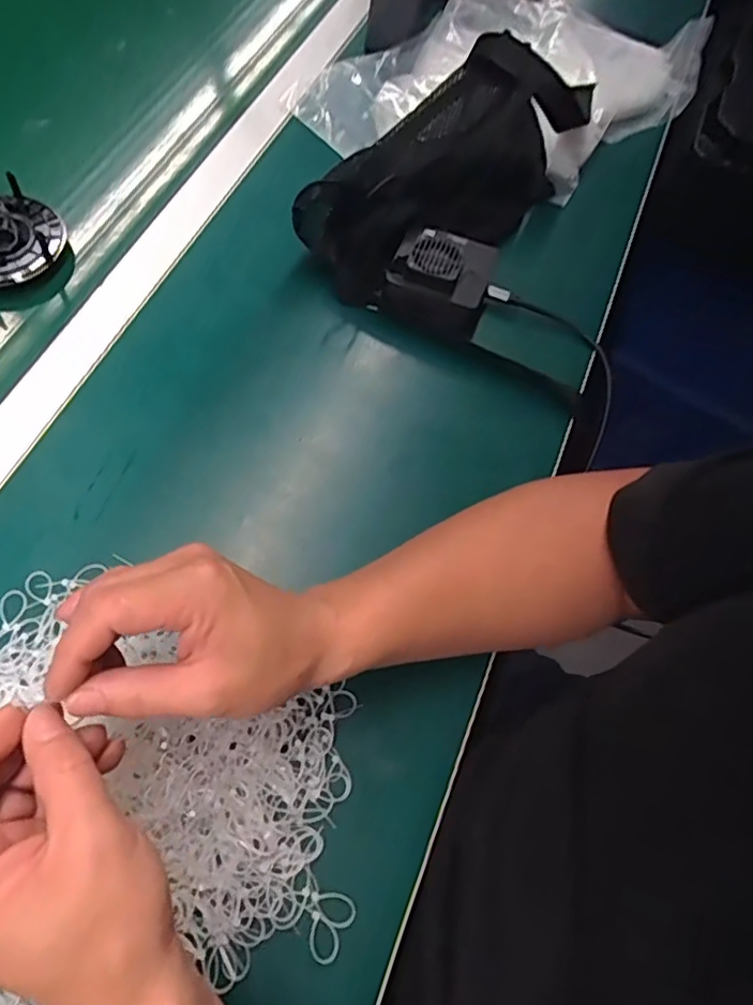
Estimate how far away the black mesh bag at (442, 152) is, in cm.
52.0
